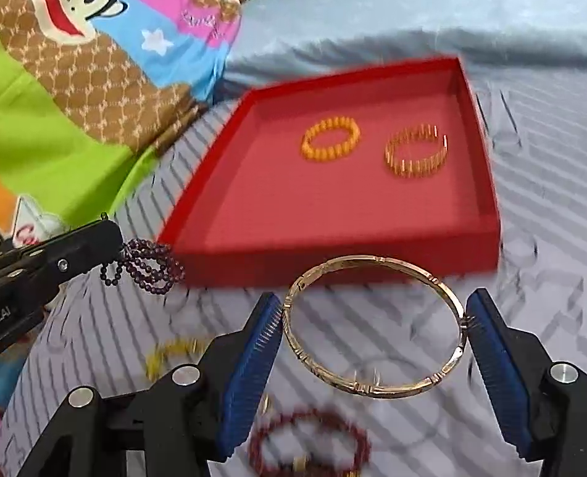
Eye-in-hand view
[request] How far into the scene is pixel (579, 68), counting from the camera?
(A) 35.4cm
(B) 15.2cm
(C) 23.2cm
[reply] A
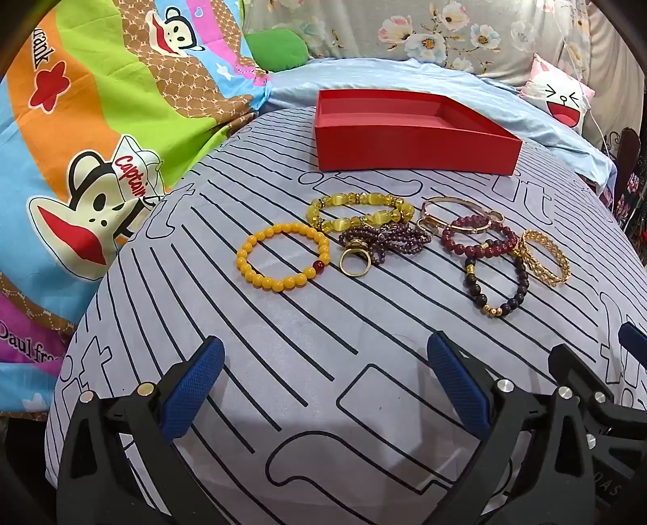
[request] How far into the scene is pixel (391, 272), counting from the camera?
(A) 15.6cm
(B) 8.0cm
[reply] A
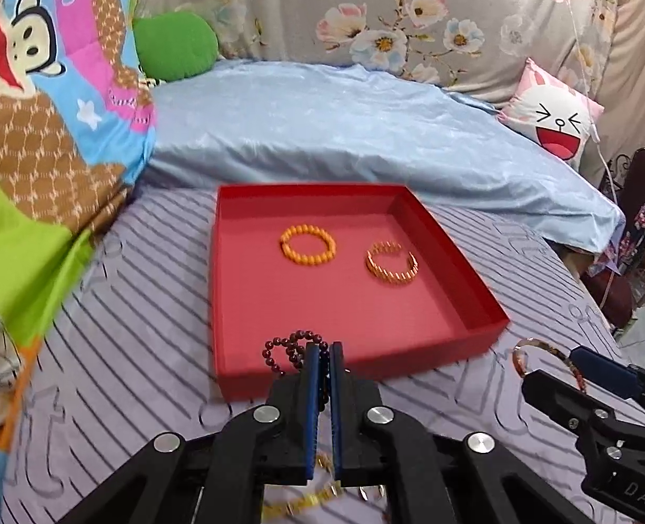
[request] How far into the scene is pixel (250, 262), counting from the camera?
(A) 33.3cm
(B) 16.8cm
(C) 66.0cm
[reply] A
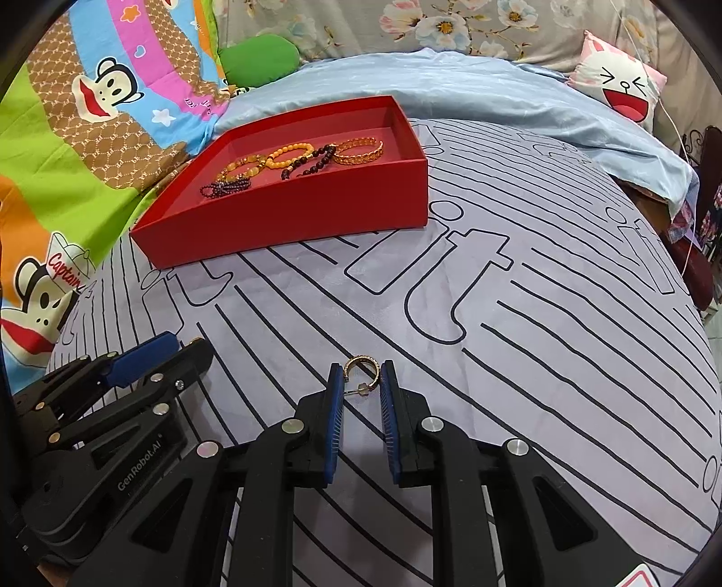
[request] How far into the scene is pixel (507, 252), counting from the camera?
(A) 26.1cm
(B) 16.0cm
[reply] B
